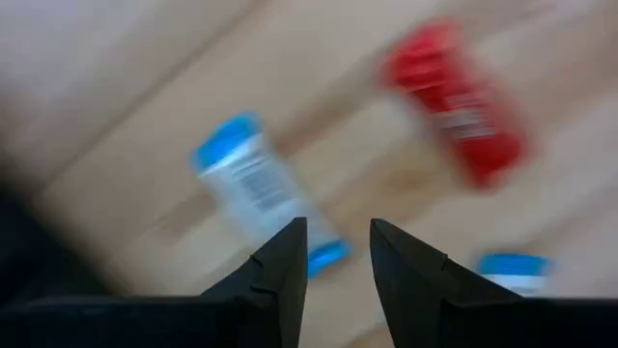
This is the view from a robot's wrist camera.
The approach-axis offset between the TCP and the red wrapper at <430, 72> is 2.8 inches.
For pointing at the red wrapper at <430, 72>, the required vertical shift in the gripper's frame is up.
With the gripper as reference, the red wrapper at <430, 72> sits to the right.
